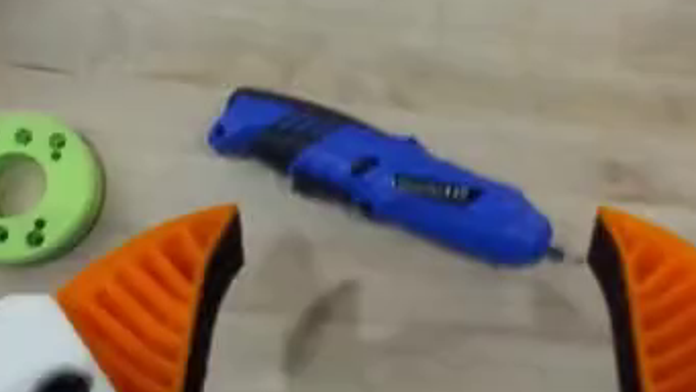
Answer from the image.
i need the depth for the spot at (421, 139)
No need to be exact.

464mm

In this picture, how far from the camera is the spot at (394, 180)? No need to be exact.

413mm

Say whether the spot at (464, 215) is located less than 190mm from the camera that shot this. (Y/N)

N

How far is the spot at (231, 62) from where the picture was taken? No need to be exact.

469mm

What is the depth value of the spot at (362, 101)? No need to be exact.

468mm

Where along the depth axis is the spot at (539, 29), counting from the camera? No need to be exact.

487mm

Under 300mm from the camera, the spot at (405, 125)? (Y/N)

N

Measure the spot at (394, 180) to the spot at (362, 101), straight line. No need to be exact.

77mm

